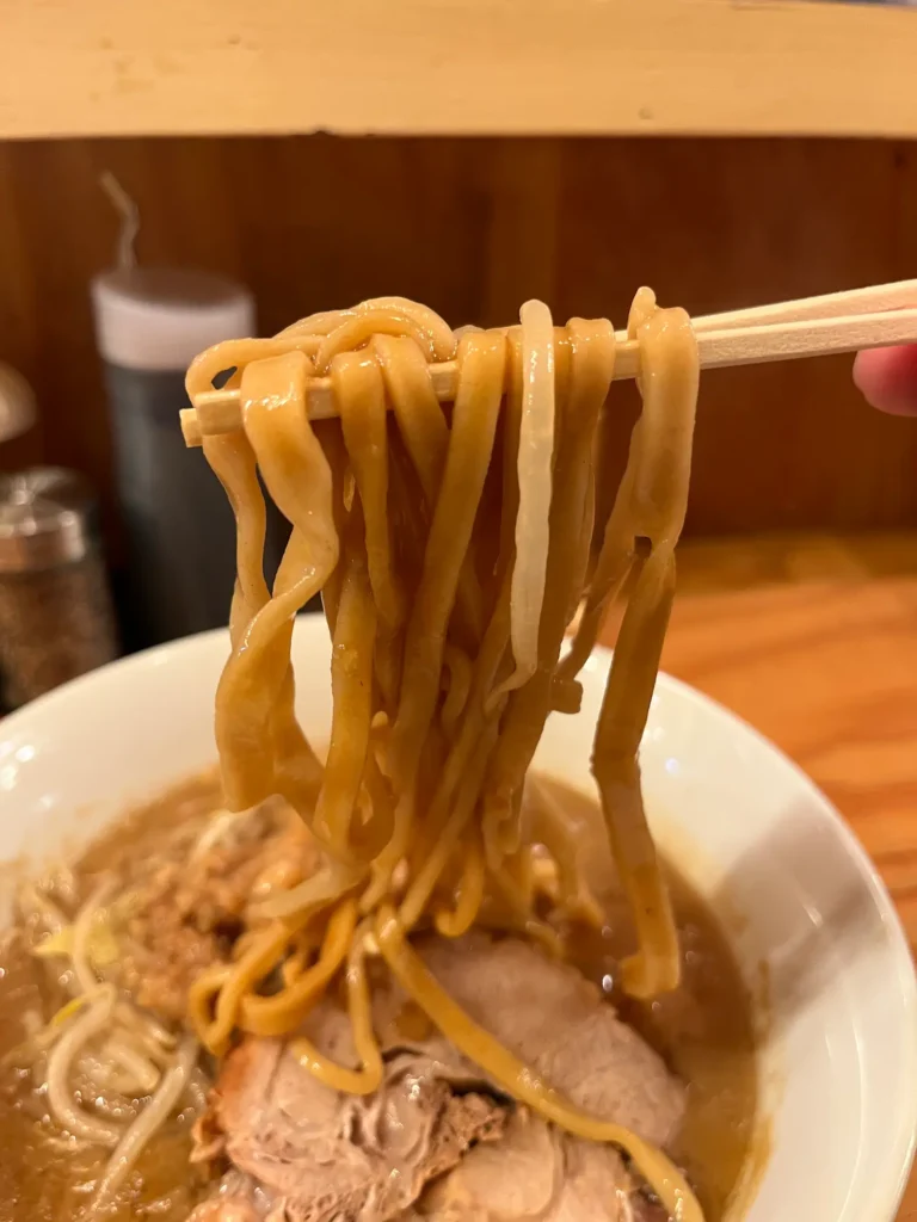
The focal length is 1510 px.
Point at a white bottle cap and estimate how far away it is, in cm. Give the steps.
Position in the image: (165, 315)
Edge pixels: (96, 319), (253, 310)
Size in pixels = sqrt((253 - 96)^2 + (319 - 310)^2) = 157 px
True size ≈ 6.3 cm
Distance from the camera = focal length * true size / size in pixels = 1510 * 6.3 / 157 = 60.6 cm
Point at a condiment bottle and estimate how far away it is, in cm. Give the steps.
Position in the image: (158, 450)
Edge pixels: (158, 270), (176, 633)
Size in pixels = sqrt((176 - 158)^2 + (633 - 270)^2) = 363 px
True size ≈ 15.1 cm
Distance from the camera = focal length * true size / size in pixels = 1510 * 15.1 / 363 = 62.8 cm
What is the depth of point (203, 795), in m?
0.58
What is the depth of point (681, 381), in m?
0.40
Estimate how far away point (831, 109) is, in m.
0.53
